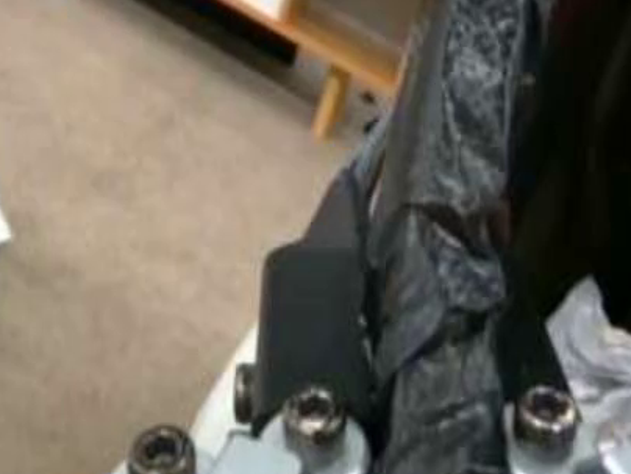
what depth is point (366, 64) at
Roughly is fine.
6 ft
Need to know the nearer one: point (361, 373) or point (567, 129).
point (361, 373)
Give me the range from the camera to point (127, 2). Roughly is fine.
6 ft
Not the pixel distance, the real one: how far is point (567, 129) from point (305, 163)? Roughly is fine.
5 ft
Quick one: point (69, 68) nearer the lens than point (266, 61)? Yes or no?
yes
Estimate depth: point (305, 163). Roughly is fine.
5 ft
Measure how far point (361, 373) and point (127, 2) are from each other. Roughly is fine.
6 ft
